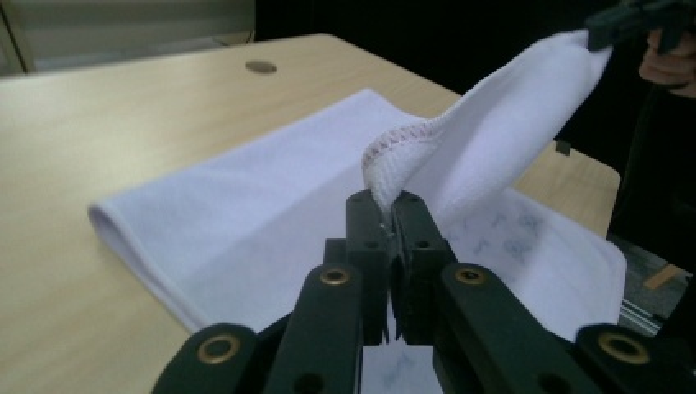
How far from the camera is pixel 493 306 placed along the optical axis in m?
0.062

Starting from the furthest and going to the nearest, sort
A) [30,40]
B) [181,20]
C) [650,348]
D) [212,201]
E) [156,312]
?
[181,20], [30,40], [212,201], [156,312], [650,348]

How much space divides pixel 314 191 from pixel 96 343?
0.698ft

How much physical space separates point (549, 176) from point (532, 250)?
0.179 meters

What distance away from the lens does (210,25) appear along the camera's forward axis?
1.734m

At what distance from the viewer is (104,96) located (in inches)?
16.11

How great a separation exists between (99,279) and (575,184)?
557 mm

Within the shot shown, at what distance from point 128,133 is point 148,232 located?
0.148 m

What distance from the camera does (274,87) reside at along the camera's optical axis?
0.517 metres

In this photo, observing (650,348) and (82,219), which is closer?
(650,348)

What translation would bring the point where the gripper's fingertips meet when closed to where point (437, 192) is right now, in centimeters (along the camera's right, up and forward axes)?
(2.9, 0.9, 4.1)

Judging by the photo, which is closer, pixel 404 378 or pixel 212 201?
pixel 404 378

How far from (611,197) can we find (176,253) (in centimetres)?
54.3

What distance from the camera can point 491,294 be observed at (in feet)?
0.213

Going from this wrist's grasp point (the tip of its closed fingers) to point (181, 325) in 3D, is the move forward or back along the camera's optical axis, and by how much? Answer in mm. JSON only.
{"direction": "forward", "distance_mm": 123}

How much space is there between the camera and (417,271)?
0.077 m

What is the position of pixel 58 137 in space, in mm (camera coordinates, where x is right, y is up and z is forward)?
(-282, 59, 343)

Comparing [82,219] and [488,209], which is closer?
[82,219]

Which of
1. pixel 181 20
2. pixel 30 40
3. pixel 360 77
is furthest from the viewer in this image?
pixel 181 20

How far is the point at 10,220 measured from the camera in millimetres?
266

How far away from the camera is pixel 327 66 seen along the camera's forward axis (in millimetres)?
618

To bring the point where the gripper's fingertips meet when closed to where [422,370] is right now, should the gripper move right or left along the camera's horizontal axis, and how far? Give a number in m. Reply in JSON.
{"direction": "right", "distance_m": 0.042}

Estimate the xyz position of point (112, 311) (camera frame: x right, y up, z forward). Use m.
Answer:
(-0.156, -0.075, 0.234)

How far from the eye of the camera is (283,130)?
0.432m

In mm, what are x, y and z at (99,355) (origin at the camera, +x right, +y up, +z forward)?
(-150, -95, 213)

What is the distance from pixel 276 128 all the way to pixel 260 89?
0.336 ft

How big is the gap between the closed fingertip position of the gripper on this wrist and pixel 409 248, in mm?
36
